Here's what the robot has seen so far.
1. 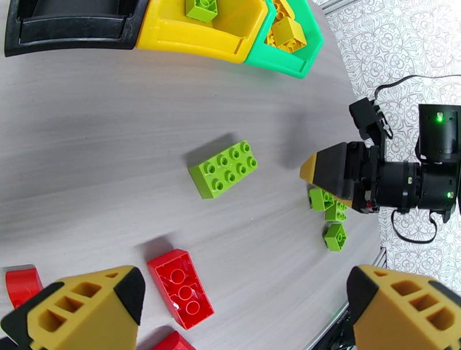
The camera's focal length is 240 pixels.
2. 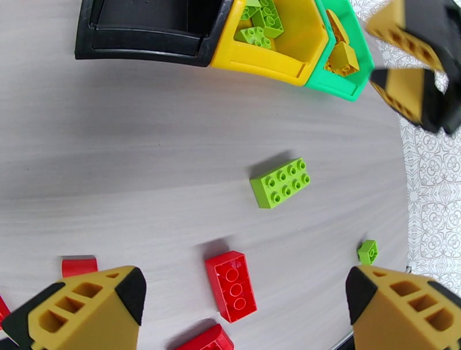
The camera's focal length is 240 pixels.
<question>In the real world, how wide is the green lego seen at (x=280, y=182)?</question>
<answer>Something like 3.1cm.</answer>
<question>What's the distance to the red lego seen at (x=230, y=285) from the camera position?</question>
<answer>I'd say 19.9cm.</answer>
